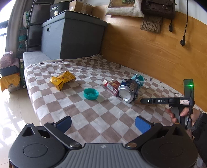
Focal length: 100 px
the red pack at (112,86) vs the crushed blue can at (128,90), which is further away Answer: red pack
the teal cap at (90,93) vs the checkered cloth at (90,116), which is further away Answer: teal cap
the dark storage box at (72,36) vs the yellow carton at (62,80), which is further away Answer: dark storage box
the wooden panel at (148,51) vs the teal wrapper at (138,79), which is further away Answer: wooden panel
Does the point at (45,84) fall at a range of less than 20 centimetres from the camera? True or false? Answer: false
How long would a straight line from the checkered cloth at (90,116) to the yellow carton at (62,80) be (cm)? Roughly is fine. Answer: 18
